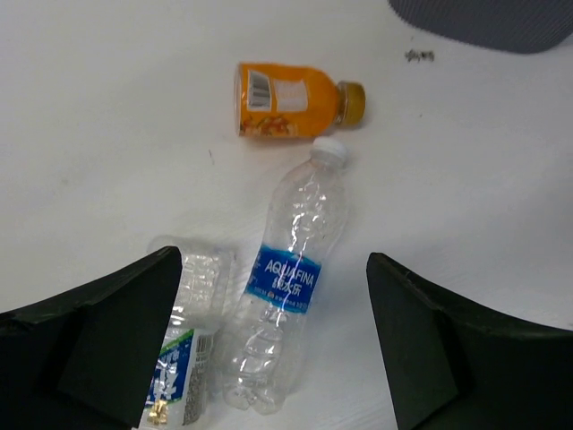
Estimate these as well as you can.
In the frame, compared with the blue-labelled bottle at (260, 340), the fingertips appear higher.
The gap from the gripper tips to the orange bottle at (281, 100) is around 17.8 cm.
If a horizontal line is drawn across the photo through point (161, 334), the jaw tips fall above it.
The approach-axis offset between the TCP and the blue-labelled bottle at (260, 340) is 3.3 cm.
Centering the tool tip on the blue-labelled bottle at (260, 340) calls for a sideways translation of 1.8 cm to the left.
